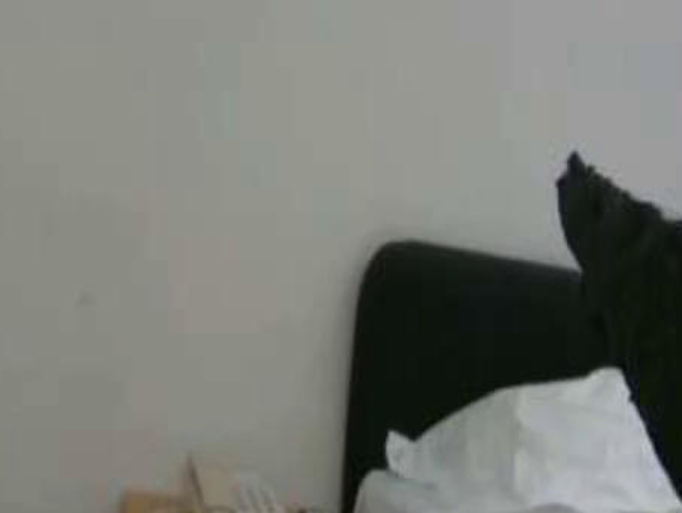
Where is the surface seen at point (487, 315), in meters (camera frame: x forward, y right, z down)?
(1.550, 0.277, 0.084)

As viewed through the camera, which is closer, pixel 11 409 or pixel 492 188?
pixel 11 409

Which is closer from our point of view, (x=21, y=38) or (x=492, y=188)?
(x=21, y=38)

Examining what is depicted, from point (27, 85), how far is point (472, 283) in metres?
0.904

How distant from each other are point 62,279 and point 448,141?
0.796 metres

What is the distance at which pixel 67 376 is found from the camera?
1.288 m

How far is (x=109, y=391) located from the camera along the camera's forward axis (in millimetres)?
1316

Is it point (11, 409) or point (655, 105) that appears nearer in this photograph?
point (11, 409)

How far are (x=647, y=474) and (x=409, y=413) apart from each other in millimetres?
459

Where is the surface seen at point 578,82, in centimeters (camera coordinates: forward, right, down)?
(168.4, 49.2, -28.3)

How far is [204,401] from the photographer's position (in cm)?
138.1

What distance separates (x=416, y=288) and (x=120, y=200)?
1.926 feet

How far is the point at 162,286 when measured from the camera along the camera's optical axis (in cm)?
135.2

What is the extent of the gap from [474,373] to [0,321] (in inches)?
35.61

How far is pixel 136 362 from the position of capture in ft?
4.377

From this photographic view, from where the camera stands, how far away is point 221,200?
1.393 m

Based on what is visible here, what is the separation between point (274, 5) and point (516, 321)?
675mm

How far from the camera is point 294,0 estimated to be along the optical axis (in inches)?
56.74

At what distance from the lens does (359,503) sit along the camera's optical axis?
1.407m

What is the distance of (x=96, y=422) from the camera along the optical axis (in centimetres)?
130.6

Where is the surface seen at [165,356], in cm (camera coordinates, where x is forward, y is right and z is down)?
(135.4, -32.9, 13.8)
